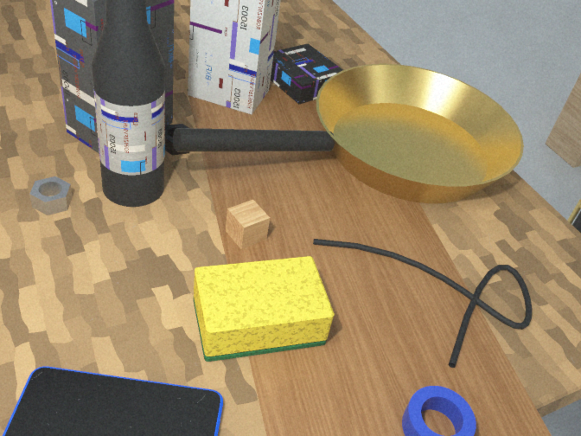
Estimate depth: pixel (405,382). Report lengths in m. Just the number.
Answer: 0.503
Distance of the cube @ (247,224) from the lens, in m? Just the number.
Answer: 0.570
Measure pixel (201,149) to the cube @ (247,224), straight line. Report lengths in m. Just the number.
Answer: 0.087
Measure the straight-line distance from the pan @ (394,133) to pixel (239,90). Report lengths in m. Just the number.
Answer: 0.192
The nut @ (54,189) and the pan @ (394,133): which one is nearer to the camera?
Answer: nut
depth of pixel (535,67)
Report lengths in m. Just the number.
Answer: 2.690
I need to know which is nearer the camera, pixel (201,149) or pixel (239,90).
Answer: pixel (201,149)
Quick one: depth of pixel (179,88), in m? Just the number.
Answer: 0.770
